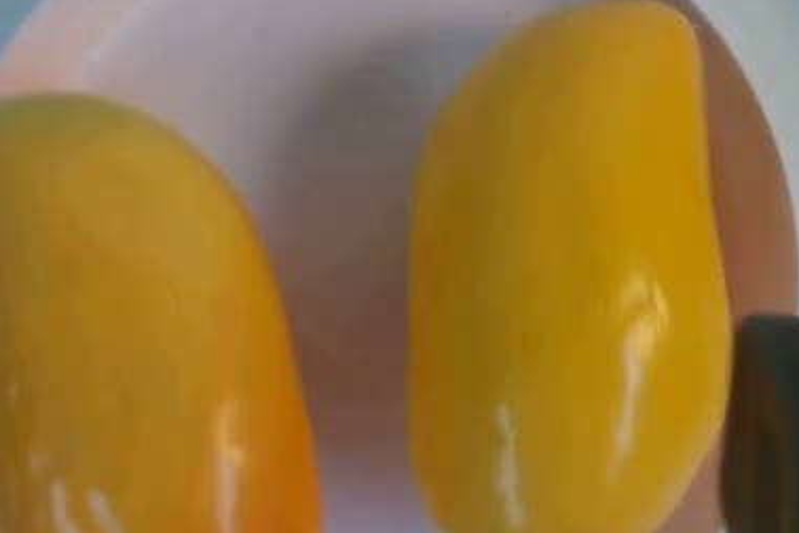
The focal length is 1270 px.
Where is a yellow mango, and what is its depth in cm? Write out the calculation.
Location: (569, 328)
Endpoints: (411, 287), (723, 287)
Span in pixels = 723 - 411 = 312 px
Physical span ~ 6.1 cm
Depth = focal length * physical span / span in pixels = 1270 * 6.1 / 312 = 24.8 cm
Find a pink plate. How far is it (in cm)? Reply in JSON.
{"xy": [292, 11], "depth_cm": 30.2}
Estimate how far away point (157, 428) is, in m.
0.234
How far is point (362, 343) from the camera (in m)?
0.292
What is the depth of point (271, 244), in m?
0.295
